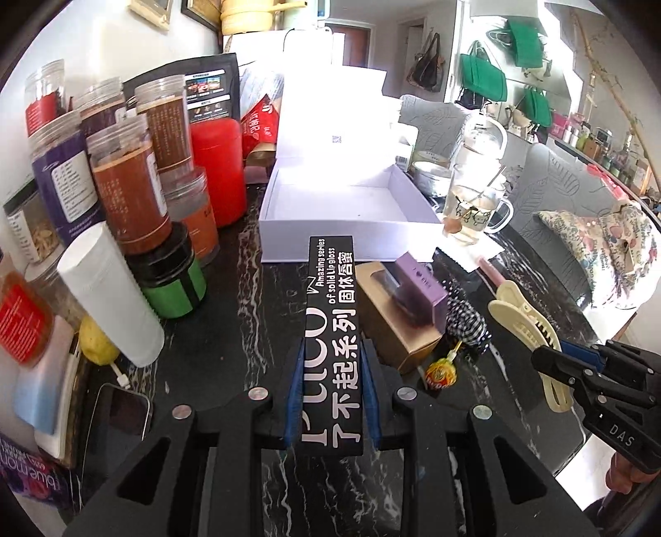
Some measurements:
Query: Given pixel (502, 100) and pixel (289, 276), return the one farther from the camera.
Result: Pixel (502, 100).
Query: Given pixel (281, 467) and pixel (517, 195), return the one farther from the camera.
Result: Pixel (517, 195).
Query: How far would I have to move to get from pixel (281, 467) to pixel (489, 326) in a straight line?
Result: 25.9 centimetres.
Query: Estimate depth: pixel (489, 326).
Result: 25.0 centimetres.
Query: How far away does pixel (191, 171) sit from the point where this was shot?
Result: 23.7 centimetres.
Query: How far does the camera sit from pixel (345, 224)?
Result: 27.6 centimetres.
Query: What's the spatial distance between pixel (517, 195) and pixel (289, 276)?
Result: 68.8 centimetres.
Query: For the log: distance between pixel (191, 171) and pixel (345, 224)?
Result: 18.8 centimetres.
